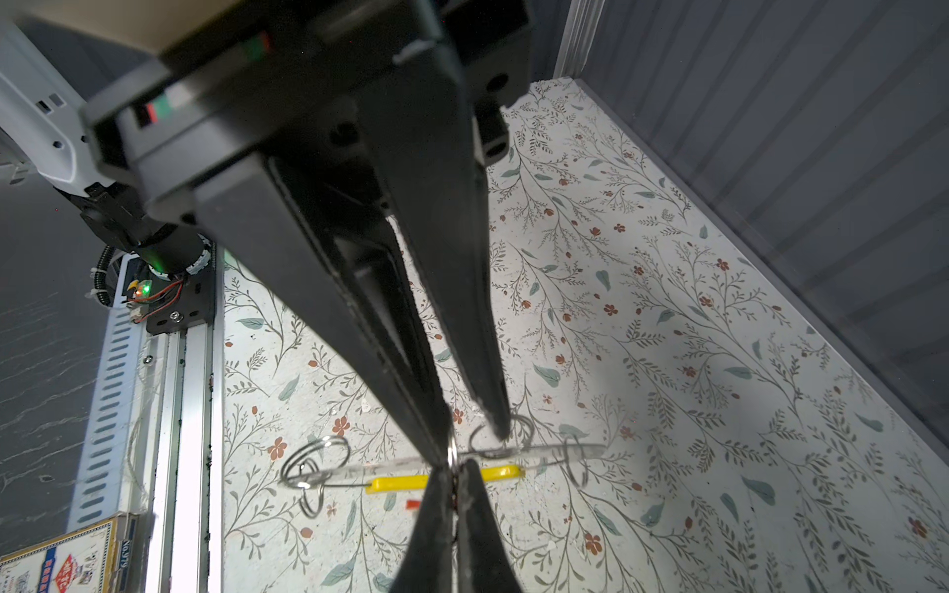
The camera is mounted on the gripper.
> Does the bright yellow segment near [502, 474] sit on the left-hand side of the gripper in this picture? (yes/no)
no
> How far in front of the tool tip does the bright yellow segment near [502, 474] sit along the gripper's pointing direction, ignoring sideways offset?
Approx. 155 millimetres.
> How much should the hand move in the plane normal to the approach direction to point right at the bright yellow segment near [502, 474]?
48 millimetres right and 215 millimetres down.
